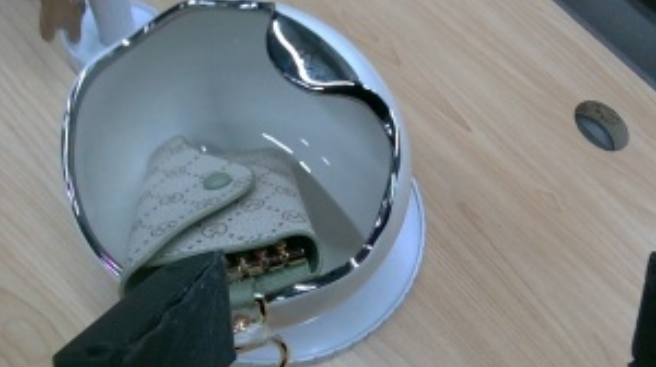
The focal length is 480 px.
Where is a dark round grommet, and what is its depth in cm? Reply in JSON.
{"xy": [600, 123], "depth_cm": 37.8}
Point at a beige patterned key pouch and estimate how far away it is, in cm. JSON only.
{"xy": [191, 204], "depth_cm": 16.9}
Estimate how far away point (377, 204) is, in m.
0.19
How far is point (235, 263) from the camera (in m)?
0.16
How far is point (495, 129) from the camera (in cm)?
34.4
